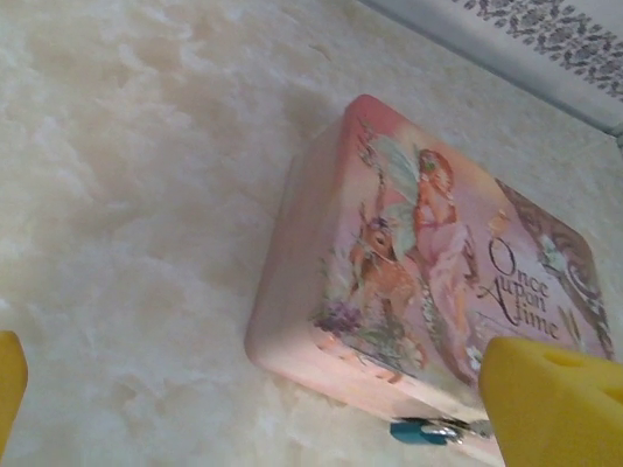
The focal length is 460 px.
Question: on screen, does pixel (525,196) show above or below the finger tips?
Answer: above

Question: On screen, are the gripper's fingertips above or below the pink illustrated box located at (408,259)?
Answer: below

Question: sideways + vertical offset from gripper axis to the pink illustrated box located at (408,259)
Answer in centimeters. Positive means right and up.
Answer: (9.0, -7.9)

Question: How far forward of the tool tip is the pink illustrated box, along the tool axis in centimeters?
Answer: 15.1

